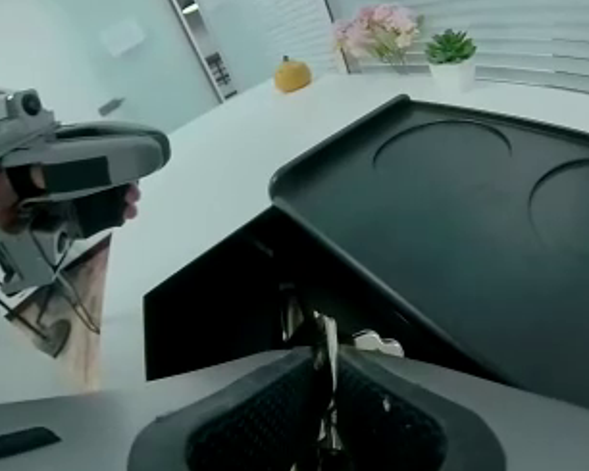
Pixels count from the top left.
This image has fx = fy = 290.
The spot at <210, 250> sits 19.8 cm from the camera.
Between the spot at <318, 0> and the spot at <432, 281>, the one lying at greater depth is the spot at <318, 0>.
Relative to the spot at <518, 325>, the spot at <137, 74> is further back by 183.5 cm.
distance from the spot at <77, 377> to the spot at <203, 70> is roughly 231.7 cm
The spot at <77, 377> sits 140.4 cm from the camera.
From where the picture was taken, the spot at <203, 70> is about 210.7 cm away.
